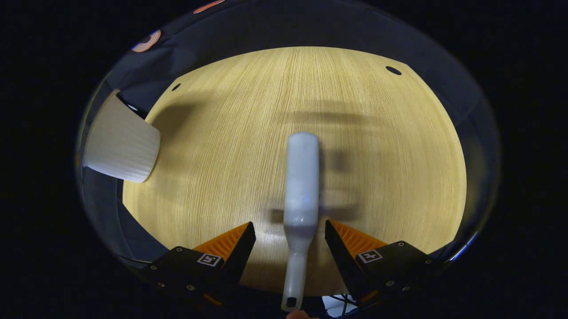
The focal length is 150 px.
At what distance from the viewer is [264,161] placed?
0.651ft

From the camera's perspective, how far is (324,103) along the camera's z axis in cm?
21.8

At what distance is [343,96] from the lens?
0.714 ft

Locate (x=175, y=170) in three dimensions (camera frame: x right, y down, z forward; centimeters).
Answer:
(-22.6, 1.7, 22.8)

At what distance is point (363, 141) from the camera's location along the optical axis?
18.7 centimetres

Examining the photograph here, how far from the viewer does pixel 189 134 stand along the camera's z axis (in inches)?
9.76

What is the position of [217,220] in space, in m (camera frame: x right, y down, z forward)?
(-0.101, 0.098, 0.180)

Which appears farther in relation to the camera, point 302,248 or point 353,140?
point 353,140

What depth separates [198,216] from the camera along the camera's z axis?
7.29 inches

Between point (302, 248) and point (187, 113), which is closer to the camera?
point (302, 248)

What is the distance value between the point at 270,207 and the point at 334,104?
0.212 m

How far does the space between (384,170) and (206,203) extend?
277 millimetres

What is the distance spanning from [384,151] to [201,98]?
41.7 cm

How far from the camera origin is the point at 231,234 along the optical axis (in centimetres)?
11.1

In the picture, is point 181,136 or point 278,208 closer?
point 278,208

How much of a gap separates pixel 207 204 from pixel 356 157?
23.5 centimetres

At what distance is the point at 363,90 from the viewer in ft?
0.715
